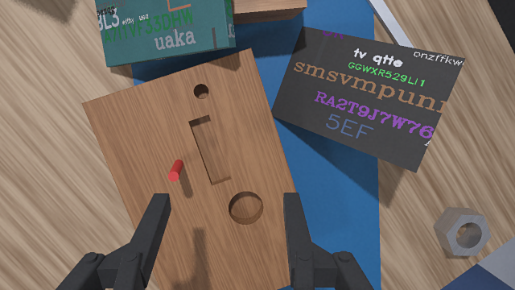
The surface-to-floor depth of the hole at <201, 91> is 12 millimetres.
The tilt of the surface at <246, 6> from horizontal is 0 degrees.
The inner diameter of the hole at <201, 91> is 10 millimetres.
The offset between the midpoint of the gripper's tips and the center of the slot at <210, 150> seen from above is 14 millimetres.
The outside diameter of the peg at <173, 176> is 6 millimetres.
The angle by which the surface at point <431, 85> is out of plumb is 44 degrees.
